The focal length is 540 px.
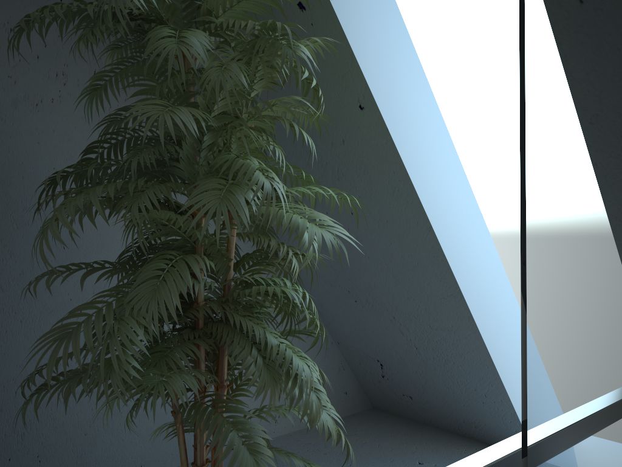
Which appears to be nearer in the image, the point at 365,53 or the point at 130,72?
the point at 130,72

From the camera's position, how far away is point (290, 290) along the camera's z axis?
1.43 metres

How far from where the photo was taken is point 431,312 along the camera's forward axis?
8.30 feet

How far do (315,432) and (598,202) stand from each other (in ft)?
9.33

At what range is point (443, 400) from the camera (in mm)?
2951

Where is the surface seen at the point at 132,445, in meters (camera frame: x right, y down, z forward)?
(-0.83, 0.98, 2.50)

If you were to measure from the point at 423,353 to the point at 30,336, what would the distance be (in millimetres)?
1844

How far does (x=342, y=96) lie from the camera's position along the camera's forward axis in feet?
6.73

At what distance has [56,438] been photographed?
229 centimetres

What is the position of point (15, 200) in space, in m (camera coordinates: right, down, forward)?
(-1.20, -0.13, 2.19)

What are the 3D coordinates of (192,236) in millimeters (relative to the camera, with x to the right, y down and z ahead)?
(-320, 7, 1452)

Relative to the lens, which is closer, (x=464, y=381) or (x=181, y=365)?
(x=181, y=365)

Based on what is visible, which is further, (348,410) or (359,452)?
(348,410)

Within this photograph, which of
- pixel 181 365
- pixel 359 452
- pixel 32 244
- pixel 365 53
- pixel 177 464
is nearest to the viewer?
pixel 181 365

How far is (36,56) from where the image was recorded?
2252 millimetres

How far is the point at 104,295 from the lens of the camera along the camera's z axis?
129 centimetres

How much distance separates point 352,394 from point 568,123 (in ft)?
10.4

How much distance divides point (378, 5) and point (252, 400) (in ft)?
6.81

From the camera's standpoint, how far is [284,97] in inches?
50.6

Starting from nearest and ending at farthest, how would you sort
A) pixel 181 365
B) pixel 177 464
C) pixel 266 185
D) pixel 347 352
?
1. pixel 266 185
2. pixel 181 365
3. pixel 177 464
4. pixel 347 352

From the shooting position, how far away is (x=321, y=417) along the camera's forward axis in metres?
1.45

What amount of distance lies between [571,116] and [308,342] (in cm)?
282

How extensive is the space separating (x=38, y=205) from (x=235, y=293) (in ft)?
1.87
